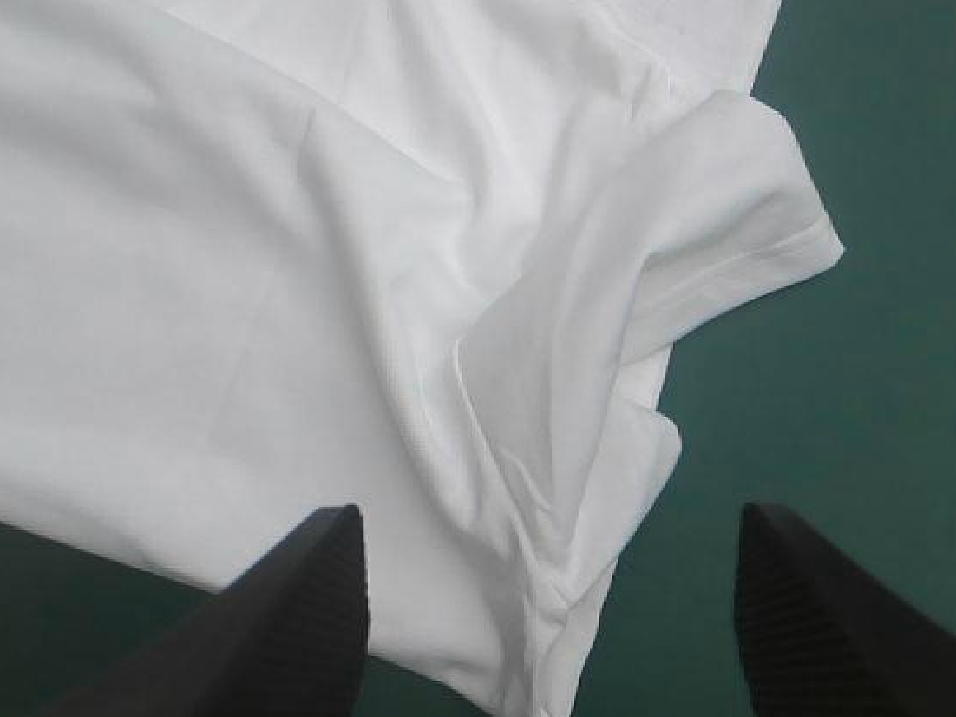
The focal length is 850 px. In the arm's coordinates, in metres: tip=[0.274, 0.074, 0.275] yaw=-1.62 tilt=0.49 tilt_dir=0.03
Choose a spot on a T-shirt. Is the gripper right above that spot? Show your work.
T-shirt: at (366, 235)
Where the gripper would land: (556, 502)
Offset right in the picture: about -0.068 m
Offset up in the picture: about 0.090 m
Picture right, in the arm's axes = (cos(yaw), sin(yaw)) = (cos(-1.62), sin(-1.62)) = (-0.049, -0.999)
Picture up, in the arm's axes = (-sin(yaw), cos(yaw)) = (0.999, -0.049)
Move = offset right * picture right + offset up * picture up = -0.068 * (-0.049, -0.999) + 0.090 * (0.999, -0.049) = (0.093, 0.064) m
Goal = tip + move = (0.274, 0.074) + (0.093, 0.064) = (0.367, 0.138) m
Length of the move = sqrt(0.093^2 + 0.064^2) = 0.113 m
Lined up (within 0.02 m)? 0.113 >= 0.02, so no
